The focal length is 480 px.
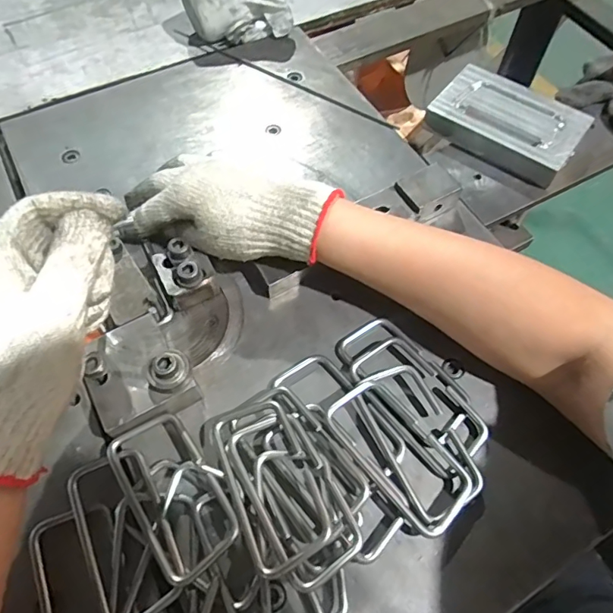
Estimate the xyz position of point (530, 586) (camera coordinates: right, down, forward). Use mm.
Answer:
(142, 177, 303)

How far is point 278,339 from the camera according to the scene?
1.262ft

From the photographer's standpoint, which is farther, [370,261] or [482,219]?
[482,219]

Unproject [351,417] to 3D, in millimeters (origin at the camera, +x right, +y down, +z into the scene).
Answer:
(33, 81, 354)

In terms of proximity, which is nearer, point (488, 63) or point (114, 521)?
point (114, 521)

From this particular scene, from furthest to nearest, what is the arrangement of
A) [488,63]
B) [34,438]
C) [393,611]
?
[488,63] → [393,611] → [34,438]

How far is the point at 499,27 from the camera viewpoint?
33.53 inches

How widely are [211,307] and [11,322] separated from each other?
16.8cm

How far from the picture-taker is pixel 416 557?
1.020ft

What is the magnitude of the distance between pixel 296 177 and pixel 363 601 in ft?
1.171

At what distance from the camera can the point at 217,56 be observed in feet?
1.854

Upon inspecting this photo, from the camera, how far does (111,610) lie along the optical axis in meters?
0.291

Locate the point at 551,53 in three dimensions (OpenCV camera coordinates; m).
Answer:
(0.444, -0.459, 0.856)

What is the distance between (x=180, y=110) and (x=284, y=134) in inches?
4.52

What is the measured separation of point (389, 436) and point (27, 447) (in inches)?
8.84

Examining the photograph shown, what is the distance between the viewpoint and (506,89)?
49.0 cm

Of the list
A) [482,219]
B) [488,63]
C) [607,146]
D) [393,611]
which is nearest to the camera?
[393,611]

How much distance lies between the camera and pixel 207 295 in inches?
15.23

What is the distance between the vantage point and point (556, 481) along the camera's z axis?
1.078 feet

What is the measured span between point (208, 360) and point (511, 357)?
0.224 m

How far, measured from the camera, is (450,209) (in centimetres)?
45.1

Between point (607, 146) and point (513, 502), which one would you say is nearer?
point (513, 502)

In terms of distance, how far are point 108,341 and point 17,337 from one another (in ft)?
0.355
